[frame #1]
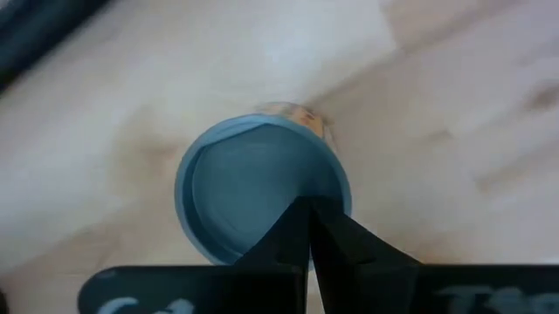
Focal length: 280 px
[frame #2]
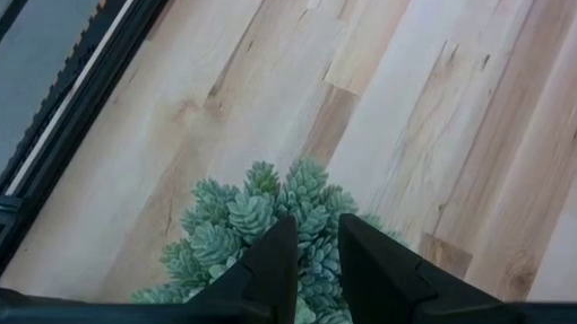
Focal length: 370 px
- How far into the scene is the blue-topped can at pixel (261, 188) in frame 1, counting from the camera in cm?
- The scene depth at the blue-topped can at pixel (261, 188) in frame 1 is 12.3 cm.
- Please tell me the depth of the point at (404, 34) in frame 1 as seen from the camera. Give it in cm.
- The depth of the point at (404, 34) in frame 1 is 13.0 cm.
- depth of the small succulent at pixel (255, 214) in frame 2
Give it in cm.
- Measured from the camera, the small succulent at pixel (255, 214) in frame 2 is 17.8 cm away.
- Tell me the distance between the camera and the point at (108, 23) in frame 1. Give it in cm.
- The point at (108, 23) in frame 1 has a depth from the camera of 14.8 cm.
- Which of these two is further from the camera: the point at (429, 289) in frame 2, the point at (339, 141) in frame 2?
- Between the point at (429, 289) in frame 2 and the point at (339, 141) in frame 2, the object deeper in the scene is the point at (339, 141) in frame 2.
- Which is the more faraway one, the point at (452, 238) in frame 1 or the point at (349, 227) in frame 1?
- Out of the point at (452, 238) in frame 1 and the point at (349, 227) in frame 1, the one further from the camera is the point at (452, 238) in frame 1.
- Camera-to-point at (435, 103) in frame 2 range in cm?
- The estimated depth of the point at (435, 103) in frame 2 from the camera is 31.5 cm.
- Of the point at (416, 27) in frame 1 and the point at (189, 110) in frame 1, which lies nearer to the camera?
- The point at (416, 27) in frame 1 and the point at (189, 110) in frame 1 differ in depth, and the closer of them is the point at (416, 27) in frame 1.
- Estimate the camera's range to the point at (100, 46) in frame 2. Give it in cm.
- The point at (100, 46) in frame 2 appears at a camera distance of 36.1 cm.
